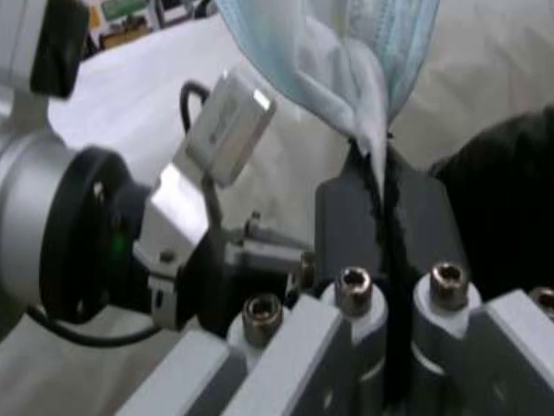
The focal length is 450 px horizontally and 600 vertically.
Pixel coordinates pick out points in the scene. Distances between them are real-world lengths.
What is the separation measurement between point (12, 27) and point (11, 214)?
7.2cm

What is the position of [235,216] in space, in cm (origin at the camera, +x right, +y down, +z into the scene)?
(-4.4, 0.7, 51.3)

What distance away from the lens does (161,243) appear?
0.244m

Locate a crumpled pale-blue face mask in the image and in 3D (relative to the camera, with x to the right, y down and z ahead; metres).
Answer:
(347, 12), at (0.023, -0.048, 0.143)

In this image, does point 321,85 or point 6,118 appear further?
point 6,118

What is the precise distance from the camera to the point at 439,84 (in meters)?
0.521

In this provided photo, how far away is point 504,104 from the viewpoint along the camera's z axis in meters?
0.524

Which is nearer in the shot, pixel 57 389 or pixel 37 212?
pixel 37 212

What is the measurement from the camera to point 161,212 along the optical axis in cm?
24.1

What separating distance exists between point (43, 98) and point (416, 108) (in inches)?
15.24

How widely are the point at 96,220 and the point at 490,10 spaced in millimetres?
513

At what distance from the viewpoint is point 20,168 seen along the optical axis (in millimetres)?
248

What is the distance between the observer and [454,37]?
0.538 meters

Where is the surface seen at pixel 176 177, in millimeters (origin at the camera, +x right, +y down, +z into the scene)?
(-52, -12, 249)

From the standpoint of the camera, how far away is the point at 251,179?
0.515 meters

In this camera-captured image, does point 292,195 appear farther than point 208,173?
Yes

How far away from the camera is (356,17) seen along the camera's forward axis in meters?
0.142

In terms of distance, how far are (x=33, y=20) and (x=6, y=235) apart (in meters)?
0.082
